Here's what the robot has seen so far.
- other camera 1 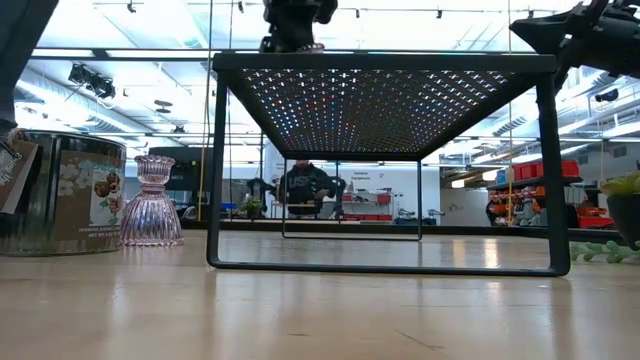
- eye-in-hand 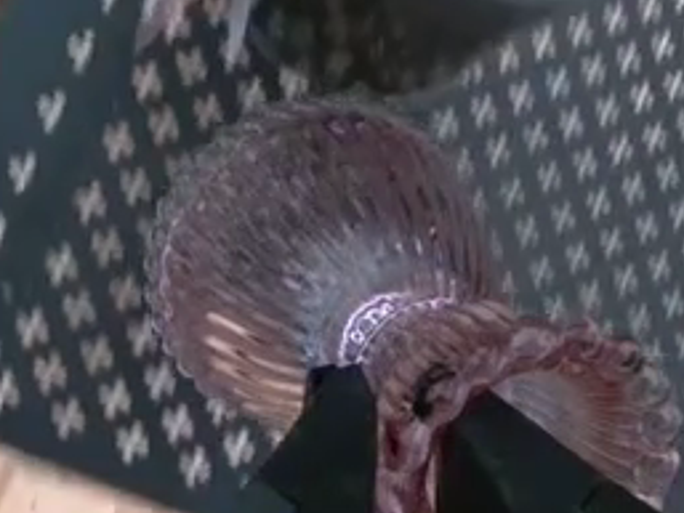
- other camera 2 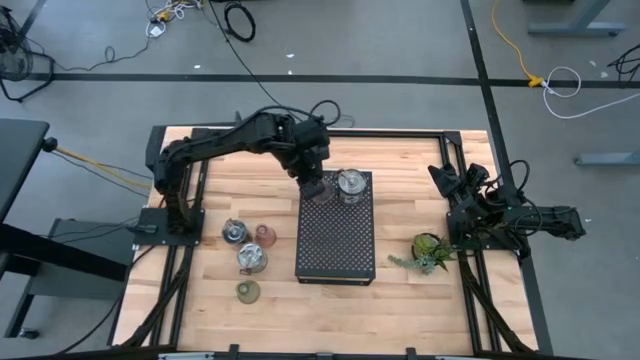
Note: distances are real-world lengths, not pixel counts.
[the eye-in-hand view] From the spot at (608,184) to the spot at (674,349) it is 0.049m.
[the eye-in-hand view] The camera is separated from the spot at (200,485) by 0.205m.
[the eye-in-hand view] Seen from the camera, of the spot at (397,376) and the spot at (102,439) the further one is the spot at (102,439).
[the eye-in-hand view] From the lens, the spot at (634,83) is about 0.236m away.
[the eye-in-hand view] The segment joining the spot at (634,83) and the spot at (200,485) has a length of 0.156m.
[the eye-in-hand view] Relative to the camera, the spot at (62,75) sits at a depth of 0.198m.
